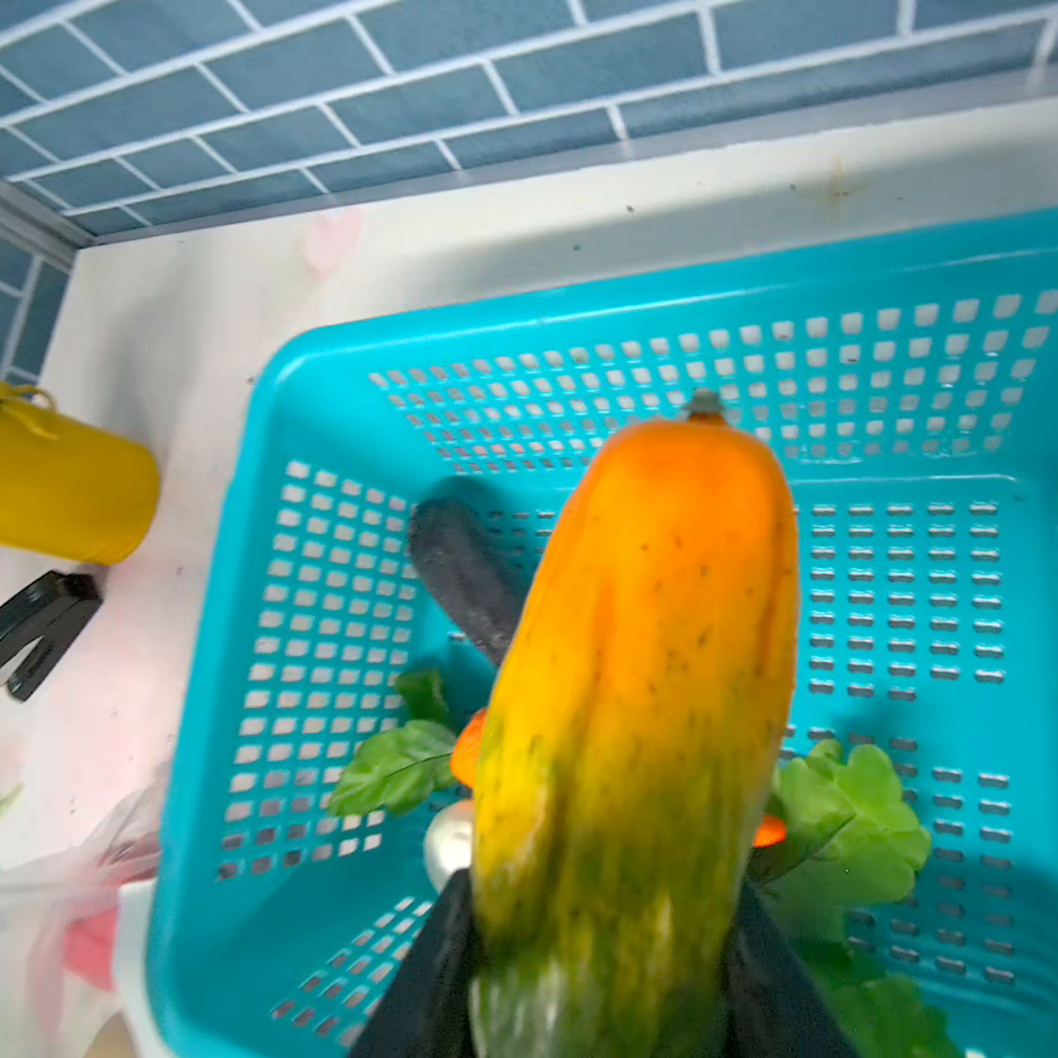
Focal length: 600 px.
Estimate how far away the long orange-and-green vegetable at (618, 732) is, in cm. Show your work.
Actual size: about 3.6 cm
Opposite edges: (490, 705), (776, 767)
Apparent size = sqrt((776 - 490)^2 + (767 - 705)^2) = 293 px
Distance from the camera = focal length * actual size / apparent size = 600 * 3.6 / 293 = 7.4 cm
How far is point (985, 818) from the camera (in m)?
0.225
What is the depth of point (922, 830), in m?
0.218
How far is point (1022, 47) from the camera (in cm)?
28.1
